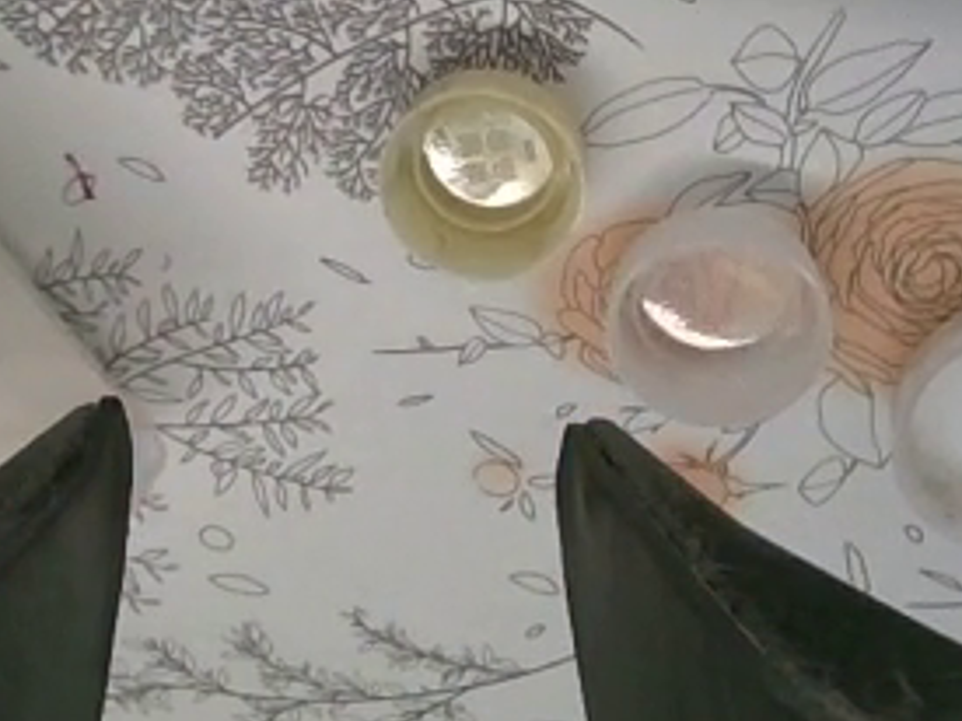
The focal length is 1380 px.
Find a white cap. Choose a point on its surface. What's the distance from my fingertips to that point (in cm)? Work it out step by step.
Where the fingertips would meet: pixel (340, 438), depth ≈ 14.9 cm
White cap: pixel (718, 309), depth ≈ 20.4 cm
Ahead = object depth - fingertip depth = 20.4 - 14.9 = 5.5 cm
Right of the fingertips ≈ 5.6 cm
Down from the fingertips ≈ -1.2 cm
Straight-line distance = √(ahead² + right² + down²) = √(5.5² + 5.6² + (-1.2)²) = 7.9 cm
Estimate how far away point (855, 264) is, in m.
0.207
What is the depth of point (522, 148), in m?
0.199
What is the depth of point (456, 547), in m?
0.247
